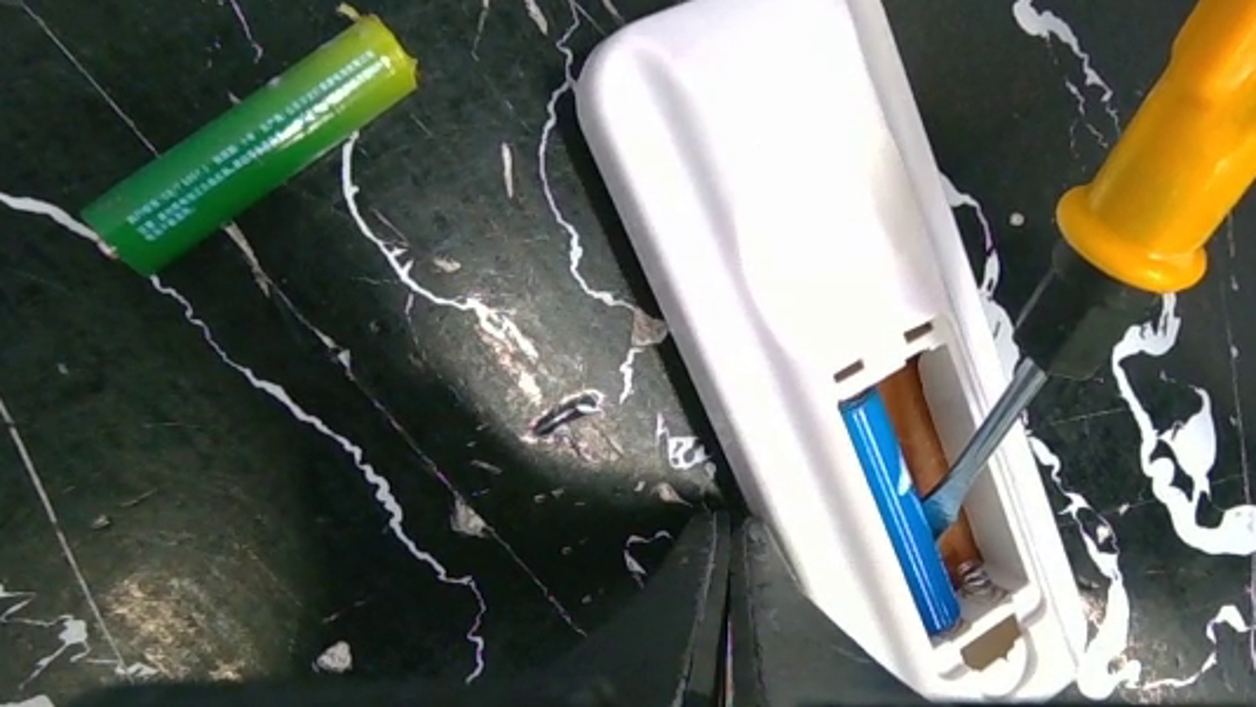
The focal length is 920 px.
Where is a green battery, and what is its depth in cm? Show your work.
Pixel: (254, 139)
Endpoints: (108, 248), (401, 47)
Span in the image = sqrt((401 - 108)^2 + (248 - 47)^2) = 355 px
True span ≈ 4.3 cm
Depth = focal length * true span / span in the image = 920 * 4.3 / 355 = 11.1 cm
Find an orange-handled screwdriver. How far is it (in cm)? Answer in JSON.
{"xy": [1240, 71], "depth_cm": 9.5}
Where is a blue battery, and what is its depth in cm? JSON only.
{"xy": [897, 517], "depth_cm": 14.4}
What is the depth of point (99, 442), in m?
0.12
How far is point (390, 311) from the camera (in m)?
0.13
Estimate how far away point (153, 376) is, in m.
0.12
